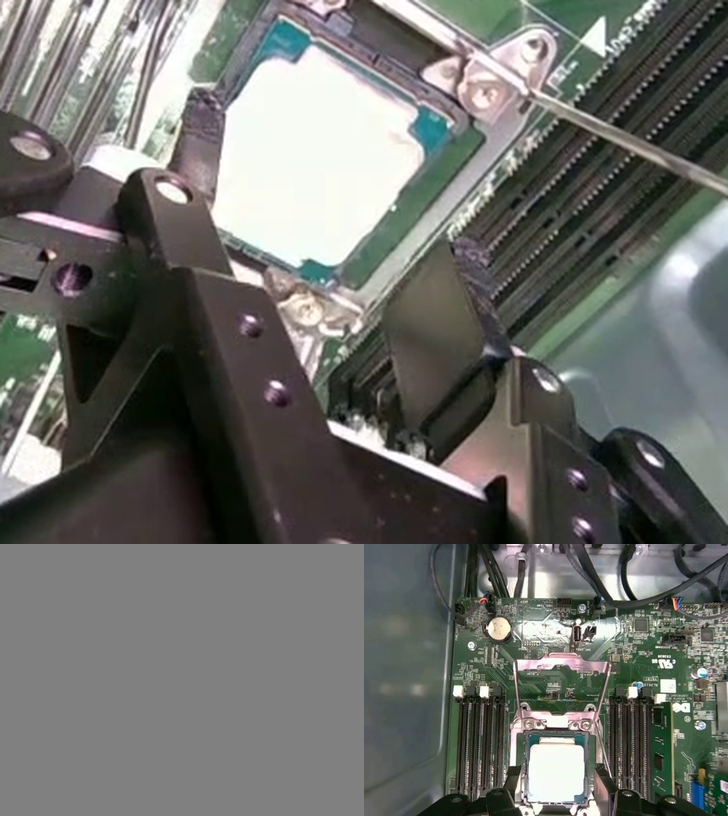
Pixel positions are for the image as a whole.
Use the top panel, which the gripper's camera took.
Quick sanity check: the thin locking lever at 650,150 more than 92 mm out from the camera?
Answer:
yes
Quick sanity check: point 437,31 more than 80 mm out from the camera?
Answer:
yes
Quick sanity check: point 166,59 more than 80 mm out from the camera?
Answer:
yes
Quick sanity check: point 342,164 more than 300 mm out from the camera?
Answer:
no
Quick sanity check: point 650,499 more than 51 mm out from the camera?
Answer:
yes
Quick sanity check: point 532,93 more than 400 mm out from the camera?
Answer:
no
